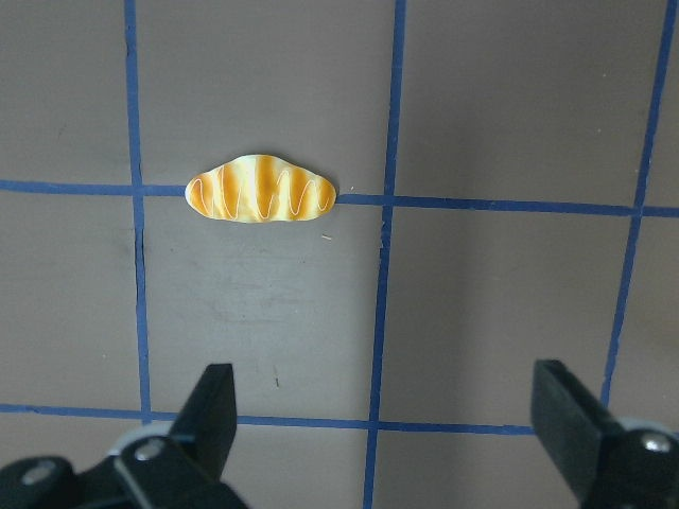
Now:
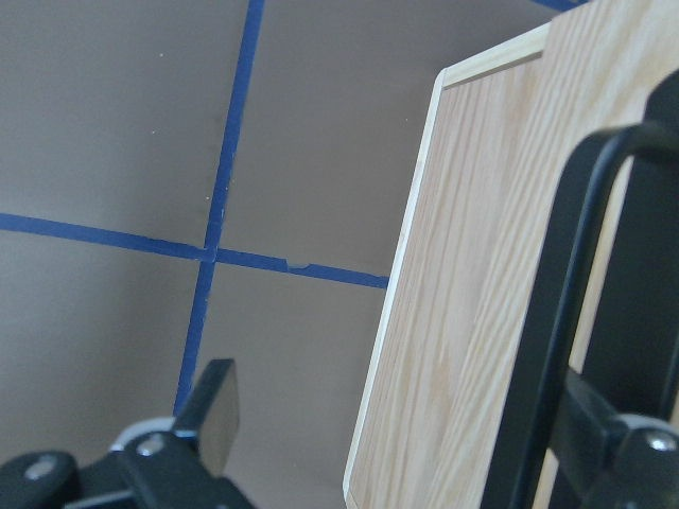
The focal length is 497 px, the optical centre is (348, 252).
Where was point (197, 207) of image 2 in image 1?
[629, 178]
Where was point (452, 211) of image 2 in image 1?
out of view
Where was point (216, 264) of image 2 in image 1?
[642, 217]
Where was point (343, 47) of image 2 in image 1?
out of view
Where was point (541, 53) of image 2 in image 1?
out of view
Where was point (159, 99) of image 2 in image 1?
[603, 106]
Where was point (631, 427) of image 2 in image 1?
on the gripper
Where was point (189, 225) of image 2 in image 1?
[623, 192]
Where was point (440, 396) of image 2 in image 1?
out of view
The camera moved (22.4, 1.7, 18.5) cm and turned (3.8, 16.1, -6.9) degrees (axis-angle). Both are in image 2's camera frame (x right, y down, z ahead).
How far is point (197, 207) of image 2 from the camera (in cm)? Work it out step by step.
In image 1: (629, 178)
Lens distortion: small
Without the rotation = (629, 178) rotated by (-3.8, -16.1, 6.9) degrees = (470, 240)
Shift in x = 470 - 197 = 273 px
Pixels from centre = 470 - 348 = 122 px
Depth = (focal length * move right - pixels from centre * move ahead) / shift = (497 * 22.4 - 122 * 18.5) / 273 = (11132.8 - 2257) / 273 = 8875.8 / 273 = 32.5 cm
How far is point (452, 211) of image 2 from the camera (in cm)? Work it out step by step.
In image 1: out of view, so can't triangulate
Depth by eye: about 29.1 cm
